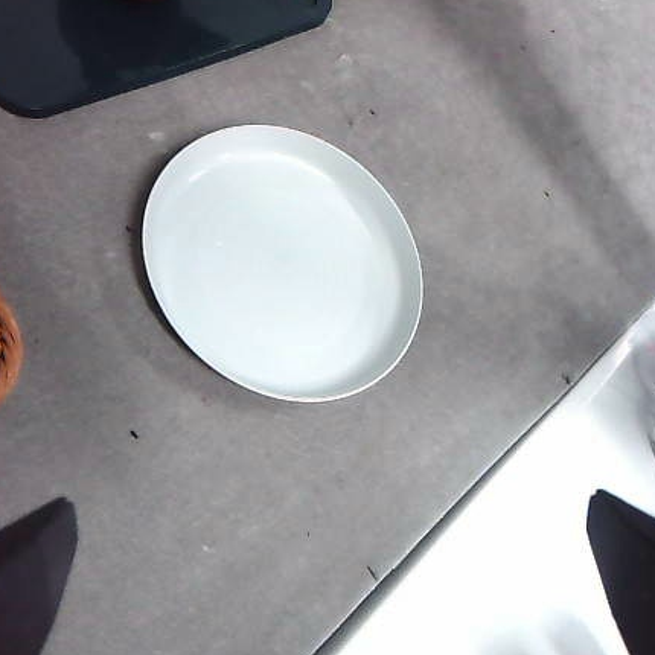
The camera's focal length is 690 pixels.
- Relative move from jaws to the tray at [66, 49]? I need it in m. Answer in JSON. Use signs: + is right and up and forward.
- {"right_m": -0.165, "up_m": 0.092, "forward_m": 0.357}
